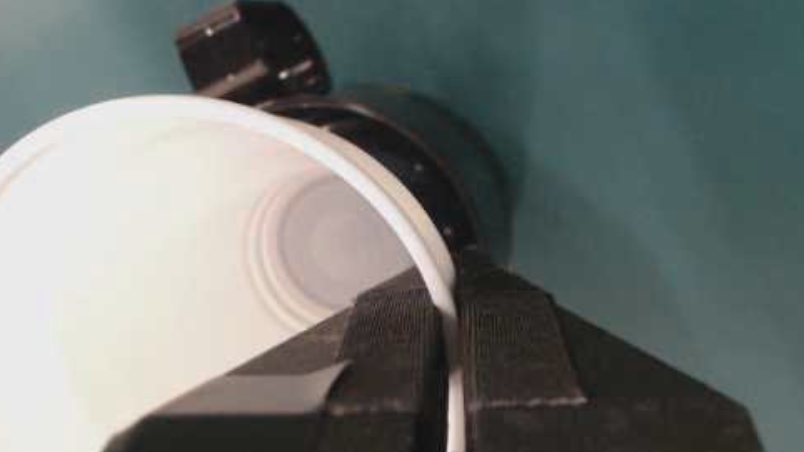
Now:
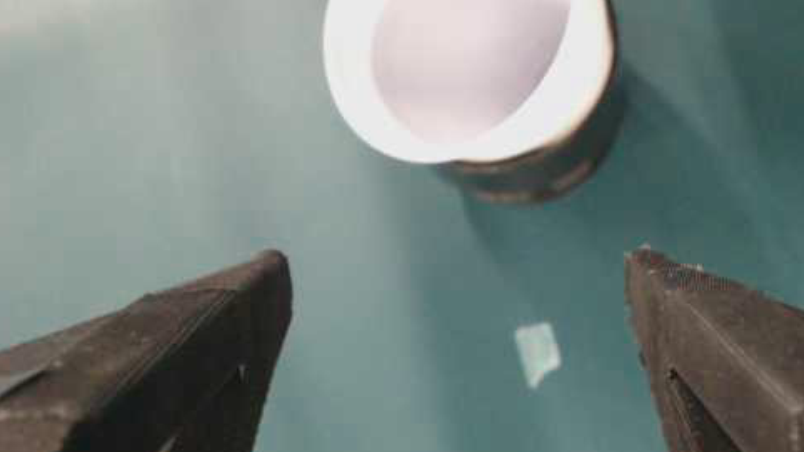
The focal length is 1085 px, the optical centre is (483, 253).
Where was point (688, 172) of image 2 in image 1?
[638, 285]
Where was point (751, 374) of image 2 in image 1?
on the gripper
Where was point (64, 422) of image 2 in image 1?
on the gripper
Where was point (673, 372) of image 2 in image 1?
on the gripper
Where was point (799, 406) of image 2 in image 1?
on the gripper
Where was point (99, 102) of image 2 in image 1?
out of view
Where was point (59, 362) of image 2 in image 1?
on the gripper
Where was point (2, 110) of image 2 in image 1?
out of view
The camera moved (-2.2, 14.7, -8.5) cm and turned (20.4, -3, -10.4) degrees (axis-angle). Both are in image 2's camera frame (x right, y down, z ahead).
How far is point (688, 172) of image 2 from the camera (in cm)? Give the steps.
Match in image 1: (638, 285)
Lens distortion: small
Without the rotation = (638, 285) rotated by (-20.4, 3, 10.4) degrees = (666, 730)
Shift in y = 730 − 172 = 558 px
Pixels from centre = 730 − 253 = 477 px
Depth = (focal length × move down − pixels from centre × move ahead) ÷ shift = (1085 × 14.7 − 477 × (-8.5)) ÷ 558 = (15949.5 − (-4054.5)) ÷ 558 = 20004 ÷ 558 = 35.8 cm
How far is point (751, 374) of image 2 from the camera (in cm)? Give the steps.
Match in image 1: it moves with the camera, so can't triangulate
Estimated depth ≈ 9.6 cm
